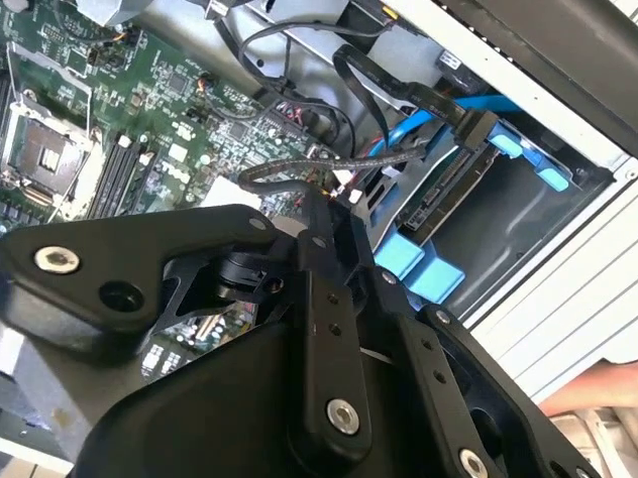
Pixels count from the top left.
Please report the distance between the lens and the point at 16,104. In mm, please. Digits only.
328
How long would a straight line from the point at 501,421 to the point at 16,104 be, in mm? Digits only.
408
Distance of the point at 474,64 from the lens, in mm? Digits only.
164
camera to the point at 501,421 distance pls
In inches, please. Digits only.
4
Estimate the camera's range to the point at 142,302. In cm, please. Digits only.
7
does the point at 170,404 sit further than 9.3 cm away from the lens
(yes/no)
No.
